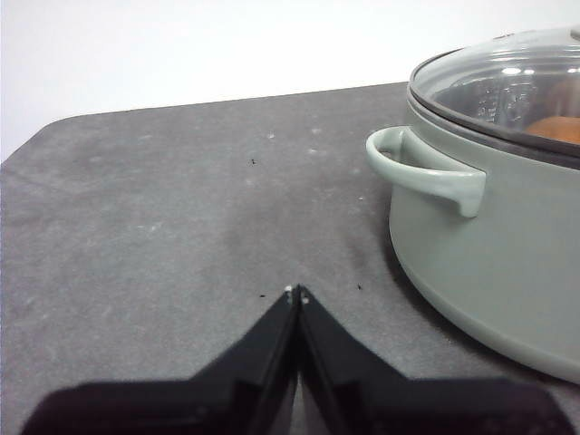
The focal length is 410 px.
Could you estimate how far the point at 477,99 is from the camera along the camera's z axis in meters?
0.317

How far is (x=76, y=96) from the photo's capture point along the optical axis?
27.43 inches

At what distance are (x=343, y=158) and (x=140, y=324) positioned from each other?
30.9 cm

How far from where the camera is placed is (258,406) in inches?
2.82

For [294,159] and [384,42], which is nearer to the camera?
[294,159]

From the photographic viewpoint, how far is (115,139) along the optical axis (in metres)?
0.610

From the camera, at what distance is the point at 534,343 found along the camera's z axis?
211mm

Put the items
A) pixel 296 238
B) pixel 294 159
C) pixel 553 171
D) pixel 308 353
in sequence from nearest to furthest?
pixel 308 353, pixel 553 171, pixel 296 238, pixel 294 159

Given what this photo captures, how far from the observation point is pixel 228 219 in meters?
0.402

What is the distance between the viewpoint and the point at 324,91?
0.749 m

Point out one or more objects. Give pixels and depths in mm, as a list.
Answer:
- orange-brown potato (555, 129): 288 mm
- lid (508, 82): 321 mm
- pot (489, 244): 205 mm

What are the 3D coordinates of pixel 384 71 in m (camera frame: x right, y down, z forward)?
(0.163, -0.273, 0.765)

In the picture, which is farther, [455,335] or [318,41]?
[318,41]

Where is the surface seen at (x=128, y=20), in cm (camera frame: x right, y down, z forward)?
(-26.6, -31.3, 65.3)

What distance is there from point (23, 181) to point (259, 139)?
0.977 feet

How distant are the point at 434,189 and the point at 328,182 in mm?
260

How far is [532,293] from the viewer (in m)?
0.199

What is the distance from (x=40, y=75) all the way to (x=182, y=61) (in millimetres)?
228
